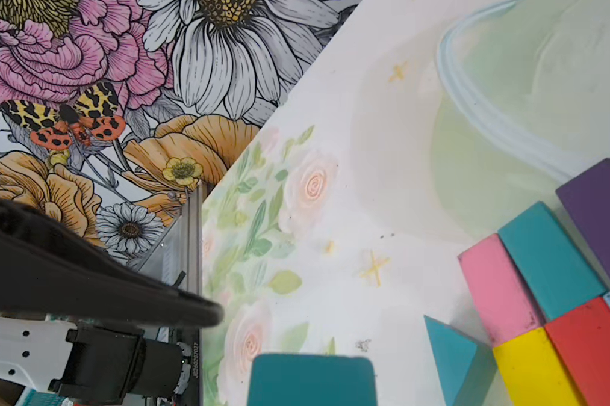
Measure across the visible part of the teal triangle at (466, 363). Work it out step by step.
Real size ~ 3.3 cm
Opposite edges: (437, 371), (493, 357)
Size in the image = sqrt((493 - 437)**2 + (371 - 357)**2) = 58 px
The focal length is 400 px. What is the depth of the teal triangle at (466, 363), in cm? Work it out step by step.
Depth = focal length * real size / size in the image = 400 * 3.3 / 58 = 22.8 cm
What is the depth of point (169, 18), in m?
0.512
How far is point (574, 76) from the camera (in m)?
0.257
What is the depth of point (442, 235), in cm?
29.5
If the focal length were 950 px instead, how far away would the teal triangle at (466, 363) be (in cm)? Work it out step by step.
Depth = focal length * real size / size in the image = 950 * 3.3 / 58 = 54.1 cm
